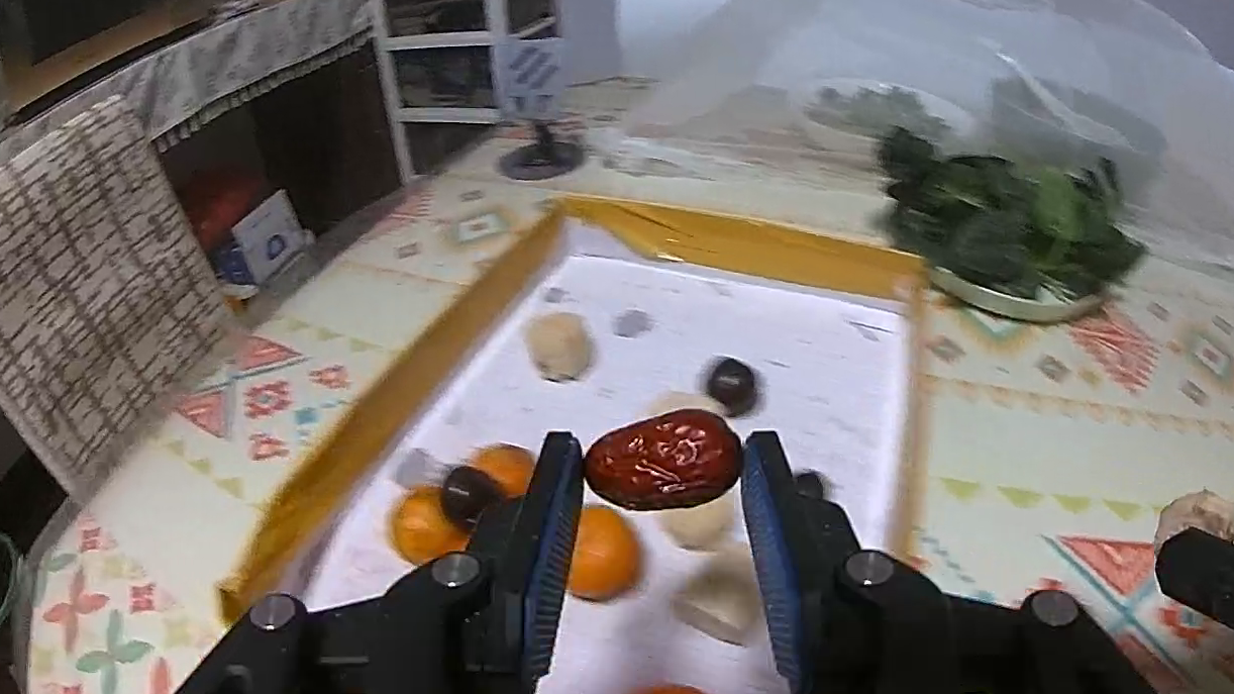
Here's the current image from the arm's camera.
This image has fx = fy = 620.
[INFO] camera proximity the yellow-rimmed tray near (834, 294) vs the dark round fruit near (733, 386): dark round fruit
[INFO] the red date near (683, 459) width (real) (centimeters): 1.8
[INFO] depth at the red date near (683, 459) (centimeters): 11.5
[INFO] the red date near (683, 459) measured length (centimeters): 3.0
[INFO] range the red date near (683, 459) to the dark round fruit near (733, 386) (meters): 0.173
